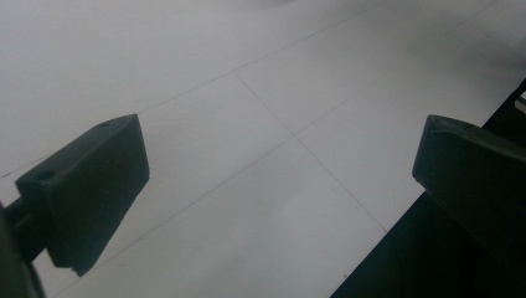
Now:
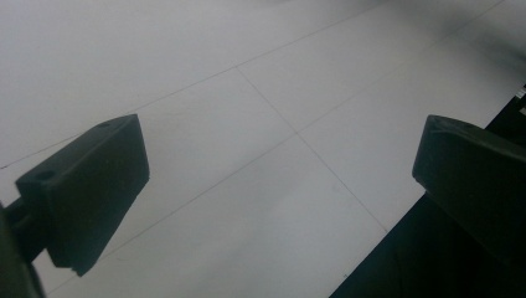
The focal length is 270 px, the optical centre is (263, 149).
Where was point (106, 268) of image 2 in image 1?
[107, 273]
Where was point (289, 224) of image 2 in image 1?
[289, 225]
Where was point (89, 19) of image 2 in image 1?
[88, 27]
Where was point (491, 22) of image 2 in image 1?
[487, 22]
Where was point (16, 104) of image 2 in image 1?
[17, 113]
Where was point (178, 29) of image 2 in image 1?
[175, 35]
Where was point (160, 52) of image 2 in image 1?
[158, 58]
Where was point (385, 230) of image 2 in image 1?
[384, 230]
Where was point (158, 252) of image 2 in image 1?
[158, 256]
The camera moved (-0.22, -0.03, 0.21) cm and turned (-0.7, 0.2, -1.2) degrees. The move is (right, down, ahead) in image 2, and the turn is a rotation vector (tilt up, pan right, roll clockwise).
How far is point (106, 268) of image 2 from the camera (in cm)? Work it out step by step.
Match in image 1: (107, 273)
Lens distortion: small
With the camera's turn undone = (107, 273) rotated by (0.7, -0.2, 1.2) degrees = (104, 266)
Shift in x = 104 - 106 = -2 px, too small to triangulate
Depth by eye ≈ 16.5 cm
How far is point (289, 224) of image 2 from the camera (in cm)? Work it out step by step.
Match in image 1: (289, 225)
Lens distortion: small
With the camera's turn undone = (289, 225) rotated by (0.7, -0.2, 1.2) degrees = (286, 222)
Shift in x = 286 - 289 = -3 px, too small to triangulate
Depth by eye ≈ 19.9 cm
